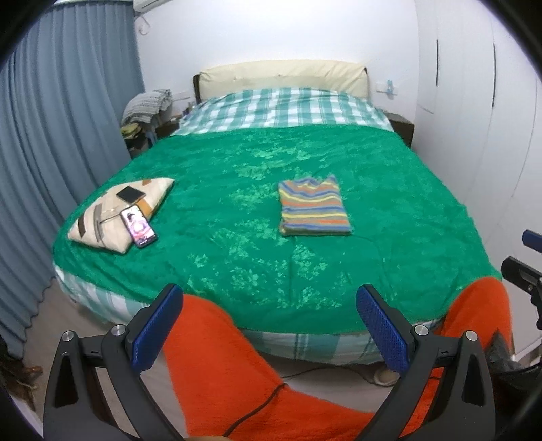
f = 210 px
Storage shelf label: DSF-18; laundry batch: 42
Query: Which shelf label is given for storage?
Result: The storage shelf label is DSF-18.
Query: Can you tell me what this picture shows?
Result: A robot gripper with dark fingers and orange parts faces a bed with a green cover, on which lie a folded striped cloth and a patterned pillow with small items on it.
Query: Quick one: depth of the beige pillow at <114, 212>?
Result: 56.1 cm
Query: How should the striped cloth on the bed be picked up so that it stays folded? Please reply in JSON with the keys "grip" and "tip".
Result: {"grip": "gently pinch all the folded layers together", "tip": "lift slowly and keep it level so it doesn't unfold"}
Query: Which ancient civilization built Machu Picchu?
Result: Machu Picchu was built by the Inca.
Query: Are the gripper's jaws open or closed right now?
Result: They are open.
